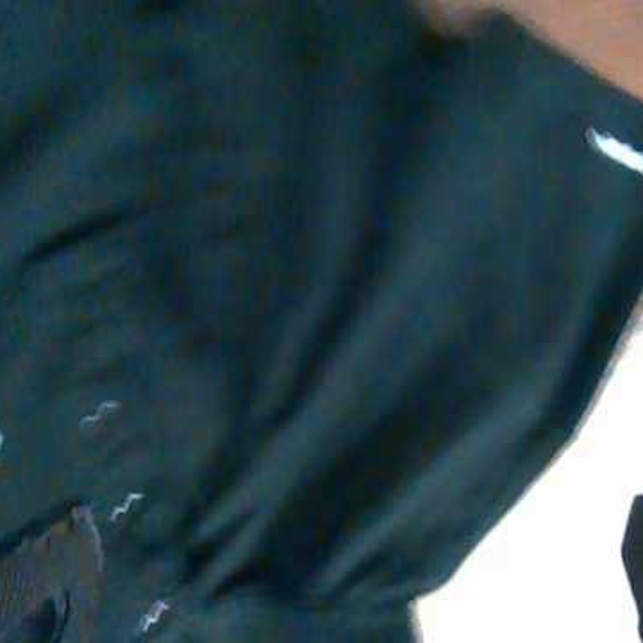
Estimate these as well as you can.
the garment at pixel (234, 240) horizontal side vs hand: Left
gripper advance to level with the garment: 0.17 m
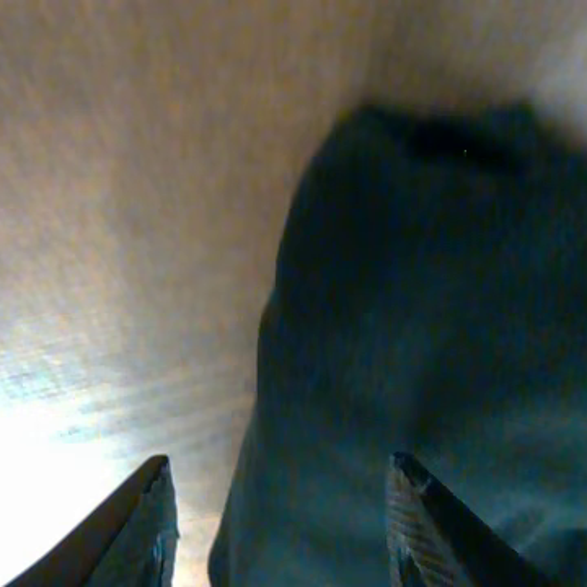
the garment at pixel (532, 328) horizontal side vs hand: Right
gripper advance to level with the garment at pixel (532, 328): 0.08 m
